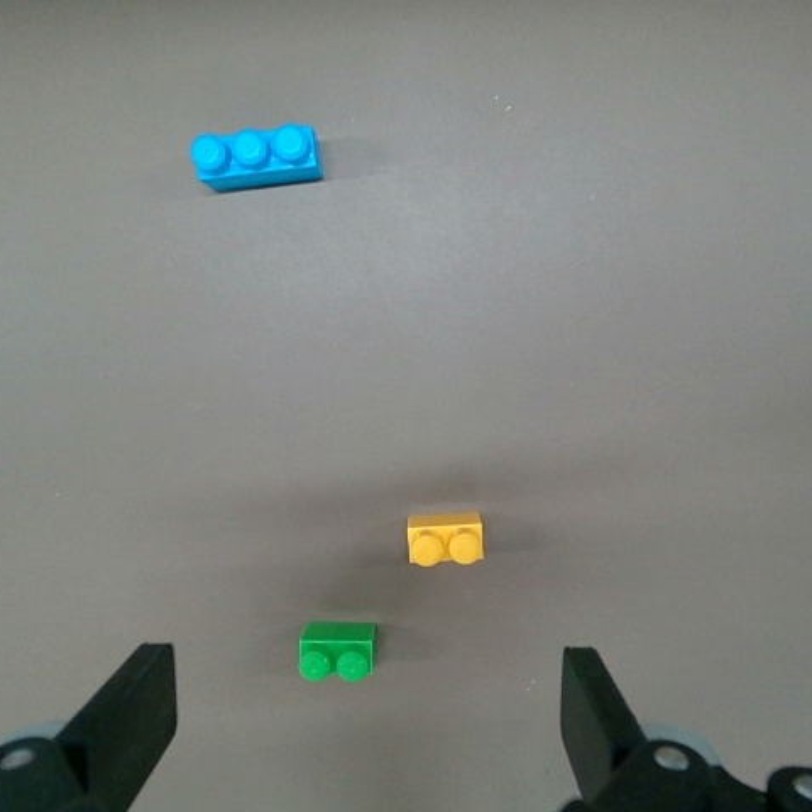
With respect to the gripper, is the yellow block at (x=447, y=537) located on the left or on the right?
right
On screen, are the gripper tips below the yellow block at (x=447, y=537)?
yes
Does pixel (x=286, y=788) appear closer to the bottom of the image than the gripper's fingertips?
yes
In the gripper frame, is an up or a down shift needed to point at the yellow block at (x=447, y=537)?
down
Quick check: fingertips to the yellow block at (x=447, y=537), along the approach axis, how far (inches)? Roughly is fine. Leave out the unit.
15
